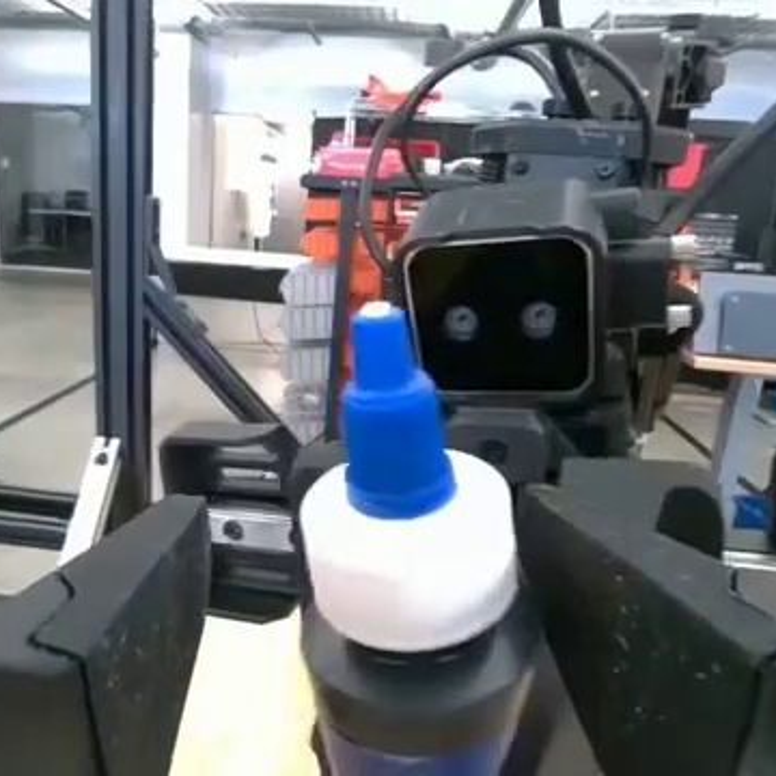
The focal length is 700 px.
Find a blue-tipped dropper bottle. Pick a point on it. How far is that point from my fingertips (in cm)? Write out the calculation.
Where the fingertips would meet: at (369, 509), depth ≈ 10.9 cm
Blue-tipped dropper bottle: at (419, 626), depth ≈ 9.2 cm
Forward = object depth - fingertip depth = 9.2 - 10.9 = -1.7 cm
Right of the fingertips ≈ 0.5 cm
Down from the fingertips ≈ 1.3 cm
Straight-line distance = sqrt(forward^2 + right^2 + down^2) = sqrt((-1.7)^2 + 0.5^2 + 1.3^2) = 2.2 cm
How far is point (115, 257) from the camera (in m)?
0.52
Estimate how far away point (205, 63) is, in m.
4.77
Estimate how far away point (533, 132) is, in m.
0.21
